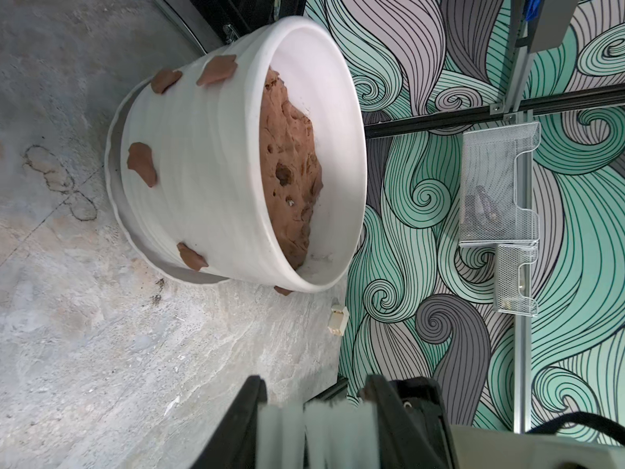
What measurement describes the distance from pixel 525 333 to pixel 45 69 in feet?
2.810

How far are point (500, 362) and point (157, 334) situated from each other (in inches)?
28.77

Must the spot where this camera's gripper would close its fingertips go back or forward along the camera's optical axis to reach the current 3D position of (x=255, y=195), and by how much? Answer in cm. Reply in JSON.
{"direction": "forward", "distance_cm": 5.5}

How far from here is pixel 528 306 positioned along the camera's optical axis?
1.917 ft

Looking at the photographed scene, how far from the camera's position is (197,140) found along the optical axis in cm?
16.5

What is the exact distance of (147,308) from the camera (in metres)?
0.263

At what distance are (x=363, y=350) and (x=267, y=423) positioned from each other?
0.758m

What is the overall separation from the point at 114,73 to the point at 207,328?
262mm

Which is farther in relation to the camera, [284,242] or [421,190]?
[421,190]

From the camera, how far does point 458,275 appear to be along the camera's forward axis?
689 mm

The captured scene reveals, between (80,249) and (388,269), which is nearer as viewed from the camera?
(80,249)

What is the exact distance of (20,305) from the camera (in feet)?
0.621

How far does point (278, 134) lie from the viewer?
0.258 meters

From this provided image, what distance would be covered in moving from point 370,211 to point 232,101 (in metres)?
0.704

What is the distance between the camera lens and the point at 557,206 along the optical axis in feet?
2.021

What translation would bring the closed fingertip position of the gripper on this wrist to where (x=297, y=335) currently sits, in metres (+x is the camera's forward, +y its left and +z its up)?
(0.411, 0.031, -0.132)

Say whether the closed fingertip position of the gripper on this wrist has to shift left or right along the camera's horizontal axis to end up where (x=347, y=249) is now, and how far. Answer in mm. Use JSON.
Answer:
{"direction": "right", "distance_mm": 36}

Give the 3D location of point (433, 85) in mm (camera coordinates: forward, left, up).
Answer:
(681, -314, 362)

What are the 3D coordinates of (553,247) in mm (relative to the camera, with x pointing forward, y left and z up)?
(606, -565, -30)

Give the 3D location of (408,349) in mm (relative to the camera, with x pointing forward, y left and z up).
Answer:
(710, -263, -296)

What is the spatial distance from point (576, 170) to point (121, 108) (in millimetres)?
877

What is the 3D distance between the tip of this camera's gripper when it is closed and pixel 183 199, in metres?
0.145

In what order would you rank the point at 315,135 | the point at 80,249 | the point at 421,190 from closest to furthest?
1. the point at 80,249
2. the point at 315,135
3. the point at 421,190

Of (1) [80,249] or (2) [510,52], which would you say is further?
(2) [510,52]

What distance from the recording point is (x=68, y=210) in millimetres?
211

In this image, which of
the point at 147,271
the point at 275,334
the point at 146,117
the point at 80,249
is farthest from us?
the point at 275,334

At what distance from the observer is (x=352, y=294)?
0.798 metres
